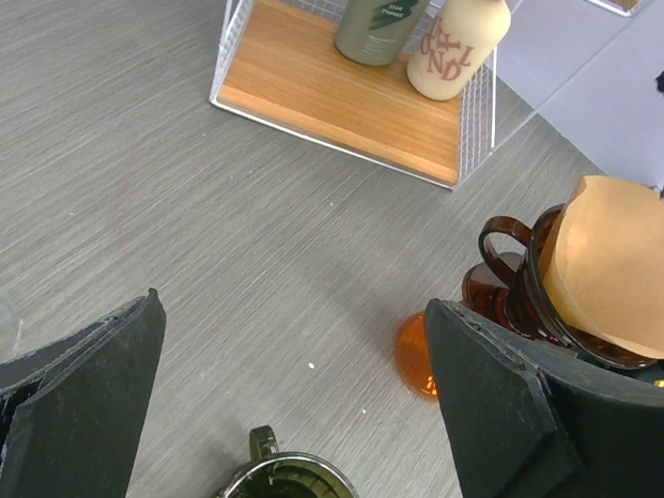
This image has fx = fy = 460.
Question: What's the range from the camera to point x=328, y=324? Roughly is fine.
Answer: Roughly 44 cm

Question: Determine whether point x=568, y=209 or point x=448, y=144 is closer to the camera.
Answer: Point x=568, y=209

Question: Distance of point x=205, y=282 from the lens? Roughly is fine.
Answer: Roughly 42 cm

Question: Work out how far point x=467, y=18 is from the camera's viewpoint. Roughly is fine.
Answer: Roughly 51 cm

Question: Say how far point x=467, y=18 is from point x=448, y=144. Roughly is fine.
Answer: Roughly 14 cm

Question: Point x=300, y=331: less than 70 cm from camera?
Answer: Yes

Question: Tell me how far into the scene point x=155, y=119 sits, measured from the camera. Roughly is fine.
Answer: Roughly 47 cm

